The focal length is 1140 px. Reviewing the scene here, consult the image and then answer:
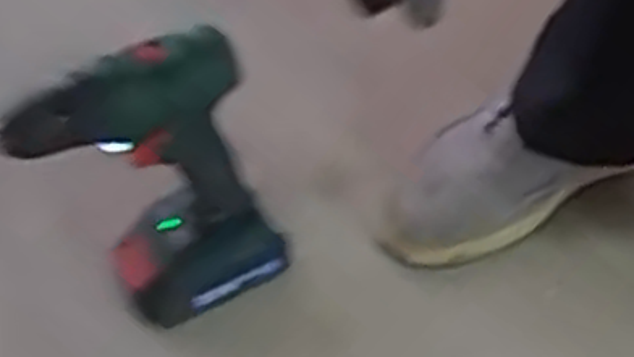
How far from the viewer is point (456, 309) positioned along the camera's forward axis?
0.805 meters

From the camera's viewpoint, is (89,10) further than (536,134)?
Yes

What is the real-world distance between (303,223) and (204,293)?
8.8 centimetres

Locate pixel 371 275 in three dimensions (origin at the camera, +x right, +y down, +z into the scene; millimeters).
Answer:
(39, 70, 822)

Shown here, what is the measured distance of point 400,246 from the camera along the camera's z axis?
2.737 ft

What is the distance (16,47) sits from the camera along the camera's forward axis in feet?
4.110

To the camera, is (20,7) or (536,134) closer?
(536,134)

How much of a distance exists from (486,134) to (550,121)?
8.8cm

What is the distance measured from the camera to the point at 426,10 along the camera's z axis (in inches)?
25.05

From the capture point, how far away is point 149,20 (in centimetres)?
136.4

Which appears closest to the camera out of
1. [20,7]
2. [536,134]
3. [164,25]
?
[536,134]

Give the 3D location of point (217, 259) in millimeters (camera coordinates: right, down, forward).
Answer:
(-72, 58, 825)

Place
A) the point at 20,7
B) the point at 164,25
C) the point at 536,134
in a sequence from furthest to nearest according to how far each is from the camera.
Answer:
the point at 164,25 → the point at 20,7 → the point at 536,134

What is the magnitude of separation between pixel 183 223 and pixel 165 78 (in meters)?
0.139

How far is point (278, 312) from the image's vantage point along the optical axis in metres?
0.827

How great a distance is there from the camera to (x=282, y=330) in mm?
816

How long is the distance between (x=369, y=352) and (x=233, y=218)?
0.451 feet

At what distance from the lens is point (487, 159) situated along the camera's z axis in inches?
33.47

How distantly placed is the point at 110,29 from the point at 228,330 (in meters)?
0.599

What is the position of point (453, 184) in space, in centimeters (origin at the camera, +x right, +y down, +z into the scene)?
(10.2, 0.5, 84.6)

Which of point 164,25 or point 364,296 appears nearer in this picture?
point 364,296

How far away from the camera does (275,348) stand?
0.808 m
